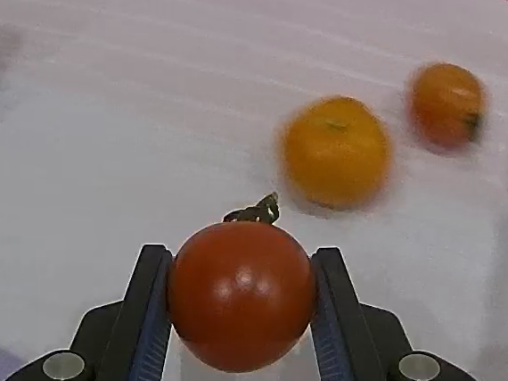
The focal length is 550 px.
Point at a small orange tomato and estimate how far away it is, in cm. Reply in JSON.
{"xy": [446, 93], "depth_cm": 19.9}
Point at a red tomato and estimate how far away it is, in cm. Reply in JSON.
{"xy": [242, 278], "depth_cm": 9.9}
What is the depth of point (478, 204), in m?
0.193
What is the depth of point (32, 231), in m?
0.197
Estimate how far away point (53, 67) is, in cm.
25.5
